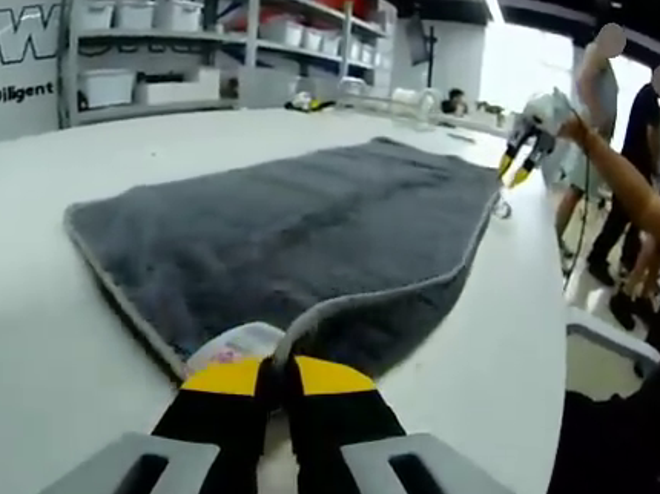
What distance is point <23, 385> from the camera at?
The camera depth at point <23, 385> is 3.6 in.
What distance is point <392, 62> from the camera at?
The camera depth at point <392, 62> is 192.9 in.
What distance is point <109, 59> from the camera at?
The camera depth at point <109, 59> is 73.3 in.
